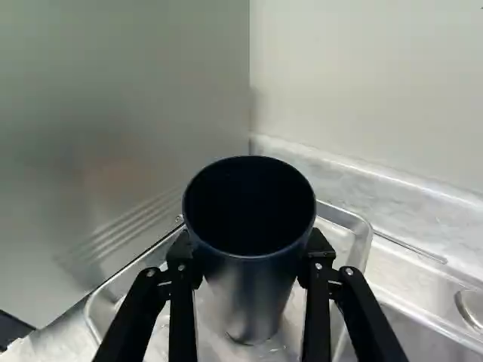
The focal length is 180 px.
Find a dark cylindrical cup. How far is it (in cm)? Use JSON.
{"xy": [249, 205], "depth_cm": 16.1}
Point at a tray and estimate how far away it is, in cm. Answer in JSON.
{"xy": [346, 230], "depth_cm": 29.3}
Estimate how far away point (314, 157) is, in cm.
32.3
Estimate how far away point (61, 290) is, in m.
0.17
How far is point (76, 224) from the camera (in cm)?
16.0
